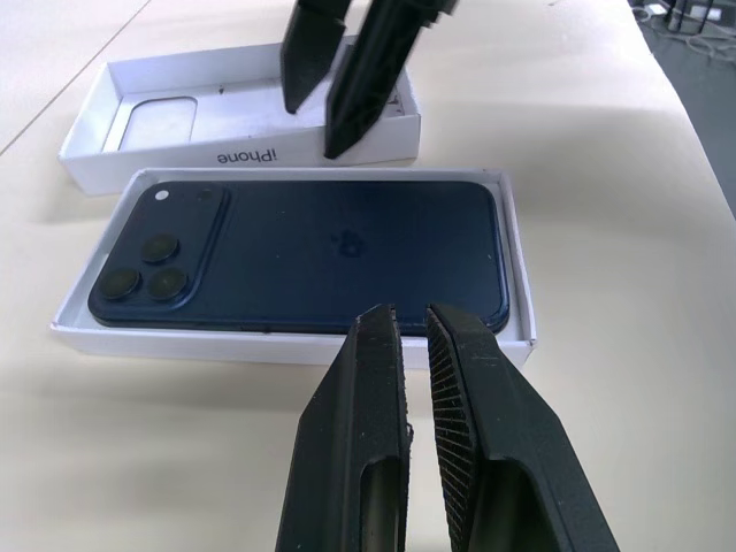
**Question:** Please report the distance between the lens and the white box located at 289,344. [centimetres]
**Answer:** That's 16.1 centimetres.

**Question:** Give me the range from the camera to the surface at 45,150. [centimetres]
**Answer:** Estimated at 27.2 centimetres.

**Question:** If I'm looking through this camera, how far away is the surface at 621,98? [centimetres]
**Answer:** Close to 27.7 centimetres.

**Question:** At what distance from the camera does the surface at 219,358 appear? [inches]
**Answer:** Somewhere near 6.8 inches.

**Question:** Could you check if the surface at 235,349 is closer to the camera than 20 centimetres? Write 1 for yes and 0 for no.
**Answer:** 1

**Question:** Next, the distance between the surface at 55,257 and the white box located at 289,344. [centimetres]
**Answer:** Estimated: 13.7 centimetres.

